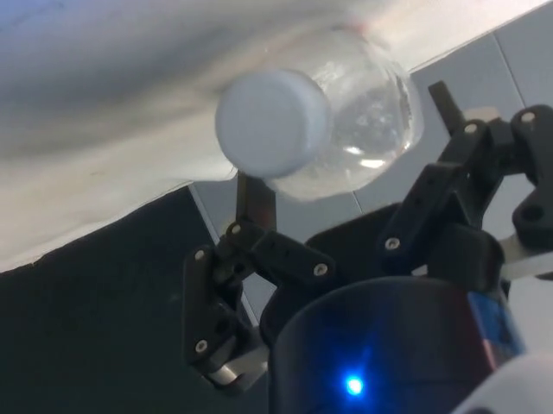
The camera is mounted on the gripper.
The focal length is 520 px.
Is the breadth of the cap smaller than 0.057 m? Yep.
How far off is the cap from whoever took this picture? 0.149 m.
